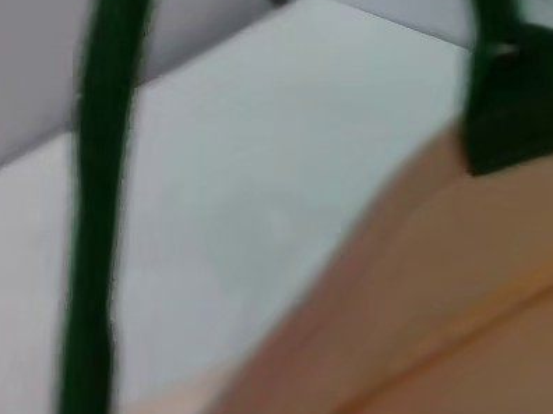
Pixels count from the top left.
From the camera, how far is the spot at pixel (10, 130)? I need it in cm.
76.4

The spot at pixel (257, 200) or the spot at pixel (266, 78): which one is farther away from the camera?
spot at pixel (266, 78)

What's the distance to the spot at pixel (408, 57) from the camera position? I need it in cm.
63.8

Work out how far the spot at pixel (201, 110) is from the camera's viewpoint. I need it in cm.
69.6

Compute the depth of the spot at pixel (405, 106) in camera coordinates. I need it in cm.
58.6

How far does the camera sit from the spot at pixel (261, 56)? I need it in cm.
73.4

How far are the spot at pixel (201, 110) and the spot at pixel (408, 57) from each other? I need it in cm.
17.5

